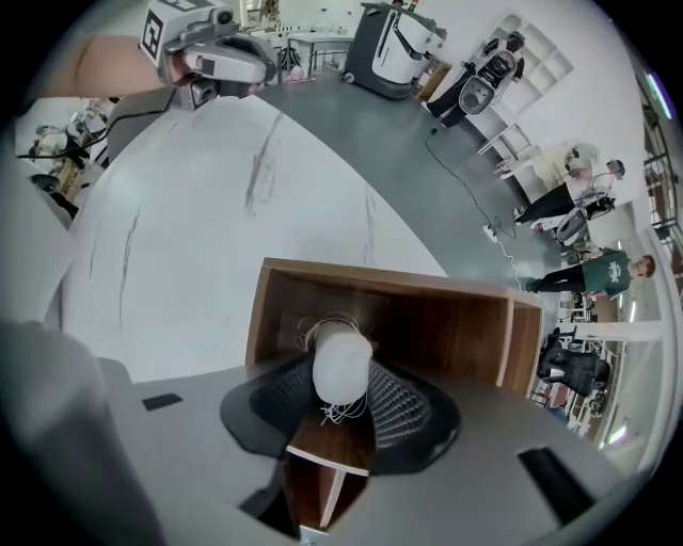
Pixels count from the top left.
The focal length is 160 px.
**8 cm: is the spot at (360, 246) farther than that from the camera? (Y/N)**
Y

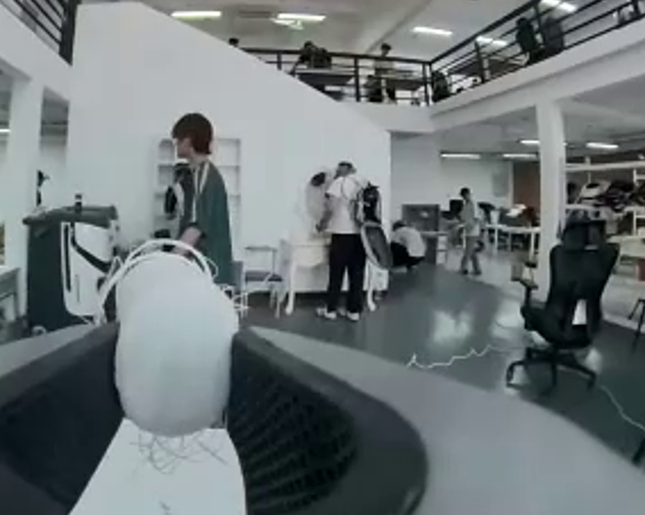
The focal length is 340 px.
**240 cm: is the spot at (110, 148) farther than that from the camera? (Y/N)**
Y

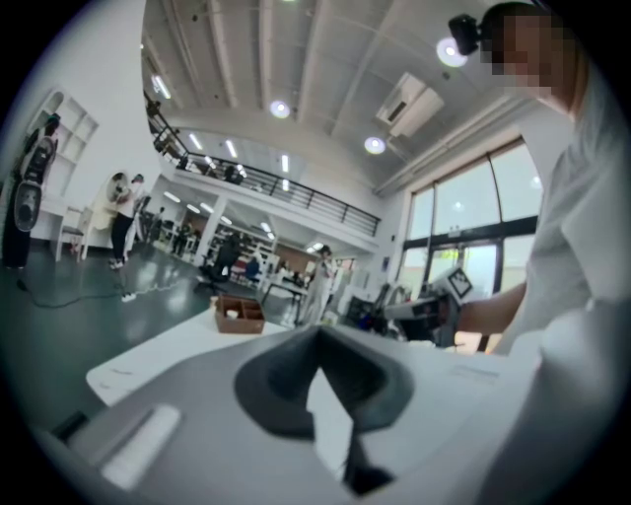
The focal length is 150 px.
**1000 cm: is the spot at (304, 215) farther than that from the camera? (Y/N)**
N

